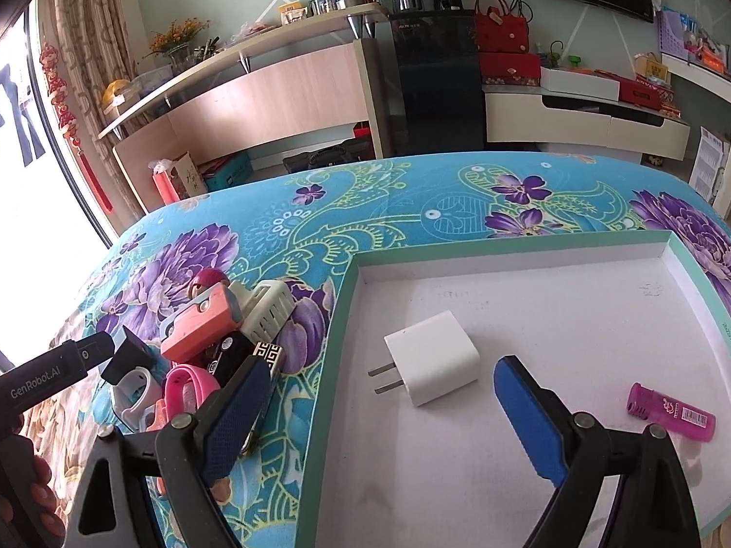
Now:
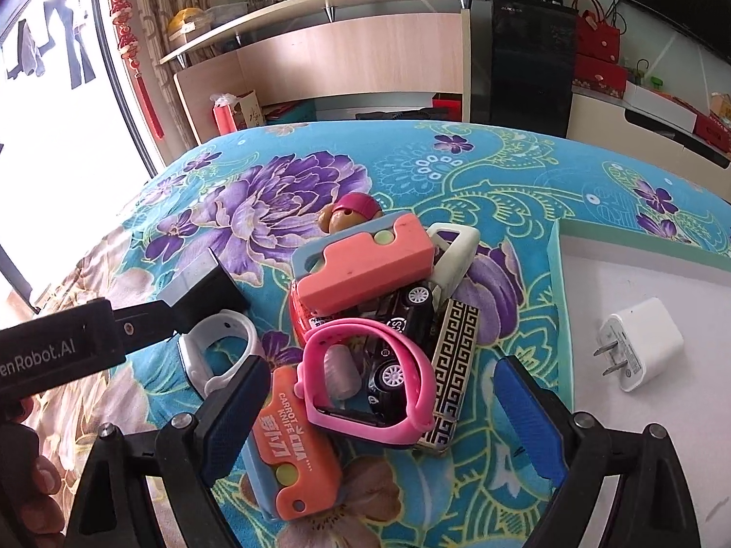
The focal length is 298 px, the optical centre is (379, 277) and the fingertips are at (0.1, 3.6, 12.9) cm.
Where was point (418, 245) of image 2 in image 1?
[219, 309]
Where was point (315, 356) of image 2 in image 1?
[172, 391]
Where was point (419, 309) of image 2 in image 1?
[227, 353]
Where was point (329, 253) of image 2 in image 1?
[176, 321]
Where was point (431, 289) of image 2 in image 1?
[243, 336]
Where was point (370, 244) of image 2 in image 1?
[196, 312]
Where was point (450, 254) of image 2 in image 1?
[257, 307]
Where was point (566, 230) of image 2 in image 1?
[365, 262]
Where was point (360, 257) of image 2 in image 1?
[189, 323]
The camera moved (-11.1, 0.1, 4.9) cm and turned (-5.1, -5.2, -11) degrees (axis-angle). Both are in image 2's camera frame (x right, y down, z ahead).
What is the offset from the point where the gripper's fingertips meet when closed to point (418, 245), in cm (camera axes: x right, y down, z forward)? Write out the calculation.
Match in image 1: (219, 309)
Lens distortion: too large to triangulate
Depth by eye ≈ 14.1 cm
Right of the camera = (x - centre x) * depth / focal length = (418 - 379) * 14.1 / 298 = 1.8 cm
Down from the camera = (y - centre y) * depth / focal length = (245 - 277) * 14.1 / 298 = -1.5 cm
Offset = (right, down, depth) - fingertips = (1.8, -1.5, 14.1) - (0.1, 3.6, 12.9) = (1.7, -5.1, 1.2) cm
Between the fingers? no
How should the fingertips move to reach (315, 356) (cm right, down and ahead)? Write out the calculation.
Match in image 1: (172, 391)
Lens distortion: too large to triangulate
Depth by eye ≈ 13.1 cm
Right of the camera ≈ -2.9 cm
Down from the camera ≈ 3.6 cm
Offset = (right, down, depth) - fingertips = (-2.9, 3.6, 13.1) - (0.1, 3.6, 12.9) = (-3.0, 0.0, 0.2) cm
Between the fingers? maybe
